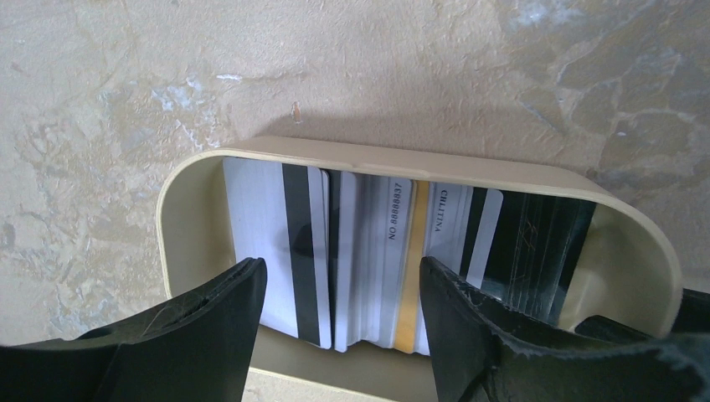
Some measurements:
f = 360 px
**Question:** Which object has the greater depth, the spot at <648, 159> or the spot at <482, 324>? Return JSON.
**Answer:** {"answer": "spot at <648, 159>"}

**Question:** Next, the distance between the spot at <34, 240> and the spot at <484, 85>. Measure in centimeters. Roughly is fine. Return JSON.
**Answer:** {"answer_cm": 28}

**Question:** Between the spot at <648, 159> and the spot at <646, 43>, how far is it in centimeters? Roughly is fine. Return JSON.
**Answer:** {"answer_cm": 4}

